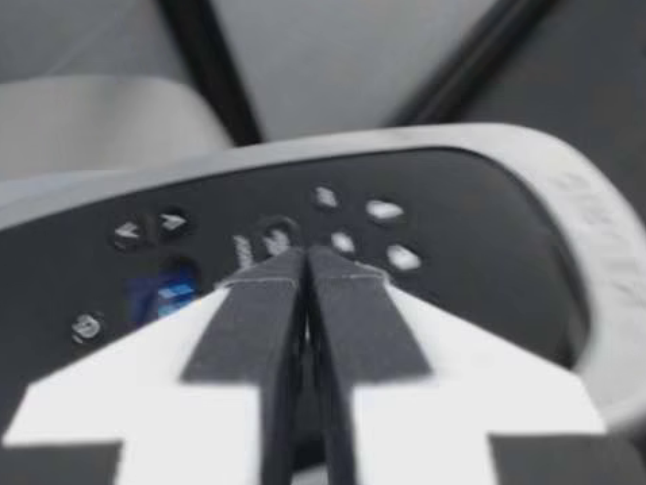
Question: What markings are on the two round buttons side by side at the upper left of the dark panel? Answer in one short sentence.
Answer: They have pale arrow-like marks on them.

Question: how about the black button panel at (166,276), is it farther than 90 millimetres from the camera
True or false?
Answer: true

Question: I'd like the distance from the camera to pixel (180,233). Use millimetres. Leave out the unit.
Answer: 218

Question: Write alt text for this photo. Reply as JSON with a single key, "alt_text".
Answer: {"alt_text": "Blurry view of a black and white gripper in front of a dark control panel with buttons and a pale rim"}

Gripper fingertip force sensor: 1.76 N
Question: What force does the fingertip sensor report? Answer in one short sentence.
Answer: The fingertip sensor reports 1.76 N.

Question: Figure out the depth difference between pixel (310,35) and the closer pixel (196,45)
Use millimetres. Leave out the unit.
Answer: 71

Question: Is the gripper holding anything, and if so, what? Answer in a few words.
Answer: Nothing that can be seen.

Question: What's the distance to pixel (438,149) from the camera position, in millimetres? Leave out the unit.
Answer: 237

